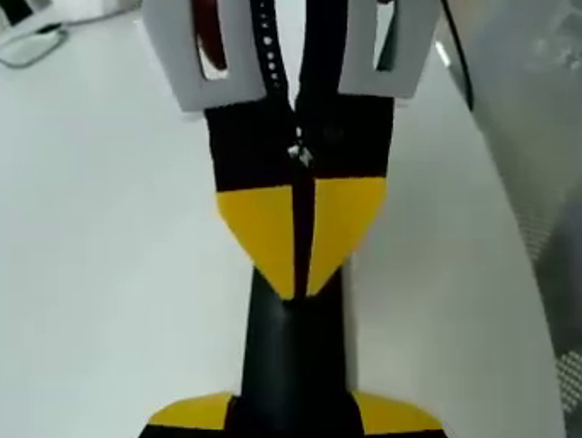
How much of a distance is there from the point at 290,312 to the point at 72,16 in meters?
0.74

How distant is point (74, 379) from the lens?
131 millimetres

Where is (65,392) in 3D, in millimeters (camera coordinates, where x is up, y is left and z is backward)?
(-79, 103, -127)

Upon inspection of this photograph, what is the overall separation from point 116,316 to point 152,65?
282 millimetres

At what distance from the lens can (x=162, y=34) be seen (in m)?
0.07

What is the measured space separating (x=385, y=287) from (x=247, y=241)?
79 mm

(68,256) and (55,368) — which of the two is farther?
(68,256)

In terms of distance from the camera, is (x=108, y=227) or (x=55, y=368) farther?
(x=108, y=227)

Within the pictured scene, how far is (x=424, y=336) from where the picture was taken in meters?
0.14

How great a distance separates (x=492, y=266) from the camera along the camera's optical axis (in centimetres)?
15.6

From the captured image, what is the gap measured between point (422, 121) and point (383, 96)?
0.16m

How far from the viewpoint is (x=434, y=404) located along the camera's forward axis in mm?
119

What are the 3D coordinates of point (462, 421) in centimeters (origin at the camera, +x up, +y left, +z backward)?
(-7.8, -6.5, -11.2)

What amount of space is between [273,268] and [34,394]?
135mm

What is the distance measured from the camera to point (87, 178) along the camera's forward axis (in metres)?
0.22

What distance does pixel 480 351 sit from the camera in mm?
129

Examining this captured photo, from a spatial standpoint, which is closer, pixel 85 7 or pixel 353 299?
pixel 353 299

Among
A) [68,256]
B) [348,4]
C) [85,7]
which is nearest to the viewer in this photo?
[348,4]

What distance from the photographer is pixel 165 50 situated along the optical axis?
7.3 cm

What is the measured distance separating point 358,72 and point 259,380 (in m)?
0.10

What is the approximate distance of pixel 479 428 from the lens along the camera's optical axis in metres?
0.11

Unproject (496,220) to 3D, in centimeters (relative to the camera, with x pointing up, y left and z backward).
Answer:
(-0.1, -11.1, -17.3)

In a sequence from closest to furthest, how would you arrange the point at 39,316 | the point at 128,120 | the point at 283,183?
the point at 283,183 < the point at 39,316 < the point at 128,120
